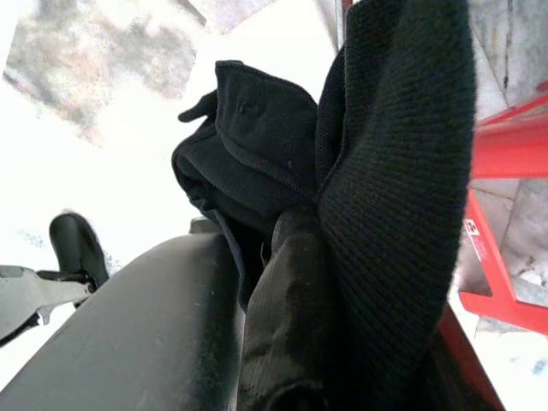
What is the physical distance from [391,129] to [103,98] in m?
0.644

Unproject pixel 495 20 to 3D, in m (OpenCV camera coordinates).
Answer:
(0.411, -0.337, 0.643)

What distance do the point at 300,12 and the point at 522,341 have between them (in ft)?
2.431

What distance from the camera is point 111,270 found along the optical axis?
609 millimetres

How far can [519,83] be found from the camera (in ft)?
2.128

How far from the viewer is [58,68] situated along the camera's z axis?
59.2cm

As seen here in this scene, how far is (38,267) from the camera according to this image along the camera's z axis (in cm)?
60.2

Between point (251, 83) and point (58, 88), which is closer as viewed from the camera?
point (251, 83)

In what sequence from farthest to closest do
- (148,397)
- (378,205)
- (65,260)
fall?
(65,260) > (148,397) > (378,205)

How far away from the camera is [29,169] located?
597mm

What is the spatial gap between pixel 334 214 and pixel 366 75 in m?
0.029

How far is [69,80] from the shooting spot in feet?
1.947

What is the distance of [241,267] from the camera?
13.4cm

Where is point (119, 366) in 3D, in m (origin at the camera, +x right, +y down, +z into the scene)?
(-0.049, 0.052, 0.111)

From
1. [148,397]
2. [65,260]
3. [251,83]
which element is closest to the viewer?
[148,397]

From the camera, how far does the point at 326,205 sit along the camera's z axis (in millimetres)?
75

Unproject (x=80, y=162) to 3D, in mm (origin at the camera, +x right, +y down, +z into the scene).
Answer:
(-336, -70, 600)

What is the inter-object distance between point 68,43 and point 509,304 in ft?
2.712

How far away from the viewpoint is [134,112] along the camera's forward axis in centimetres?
60.1

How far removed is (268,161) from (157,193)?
539 mm

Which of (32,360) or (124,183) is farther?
(124,183)

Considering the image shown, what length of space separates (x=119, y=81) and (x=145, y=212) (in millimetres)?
231

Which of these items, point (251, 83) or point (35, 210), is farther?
point (35, 210)
